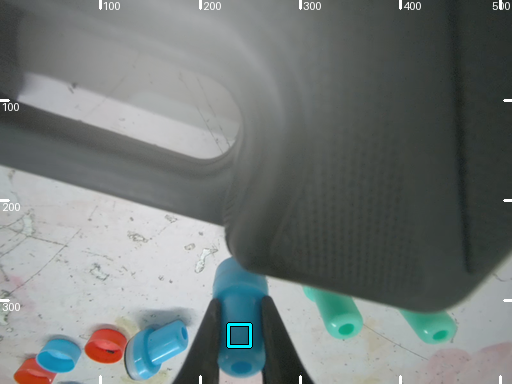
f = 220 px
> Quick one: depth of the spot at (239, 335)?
7.7 centimetres
